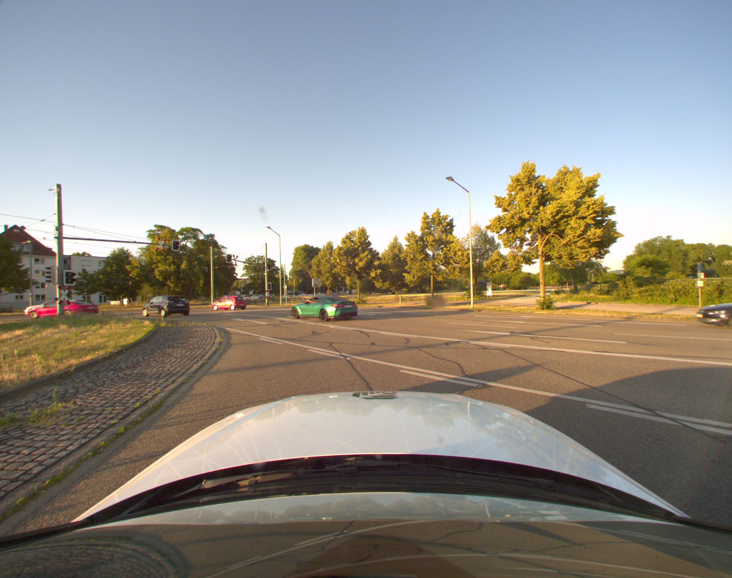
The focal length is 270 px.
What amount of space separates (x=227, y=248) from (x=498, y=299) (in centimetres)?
5598

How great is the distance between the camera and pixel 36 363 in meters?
5.42

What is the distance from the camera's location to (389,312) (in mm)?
20671

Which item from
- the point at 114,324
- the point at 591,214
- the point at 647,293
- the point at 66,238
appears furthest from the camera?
the point at 647,293

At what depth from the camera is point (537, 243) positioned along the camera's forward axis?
19808 millimetres

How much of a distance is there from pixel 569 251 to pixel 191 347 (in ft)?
65.5

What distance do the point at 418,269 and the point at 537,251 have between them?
10174 mm

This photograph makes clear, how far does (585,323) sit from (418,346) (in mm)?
9679

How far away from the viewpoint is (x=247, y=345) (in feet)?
25.9

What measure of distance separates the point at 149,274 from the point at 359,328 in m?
42.5

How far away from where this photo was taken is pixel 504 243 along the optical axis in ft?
67.6

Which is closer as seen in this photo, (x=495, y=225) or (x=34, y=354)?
(x=34, y=354)

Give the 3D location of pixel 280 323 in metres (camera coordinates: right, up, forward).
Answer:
(-4.53, -1.81, 13.70)

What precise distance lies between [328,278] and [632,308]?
3635cm

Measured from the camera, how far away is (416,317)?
16.3m

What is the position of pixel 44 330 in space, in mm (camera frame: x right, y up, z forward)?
(-12789, -1670, 10720)

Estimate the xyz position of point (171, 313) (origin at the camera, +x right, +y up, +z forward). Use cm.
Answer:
(-1430, -188, 1959)

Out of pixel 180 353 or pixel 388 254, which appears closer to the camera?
pixel 180 353

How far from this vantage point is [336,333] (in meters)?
10.3

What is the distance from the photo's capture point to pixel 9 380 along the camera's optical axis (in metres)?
4.40

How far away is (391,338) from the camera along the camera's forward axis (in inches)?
350

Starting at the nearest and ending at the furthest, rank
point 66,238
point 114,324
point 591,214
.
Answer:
1. point 114,324
2. point 591,214
3. point 66,238

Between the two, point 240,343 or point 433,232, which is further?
point 433,232
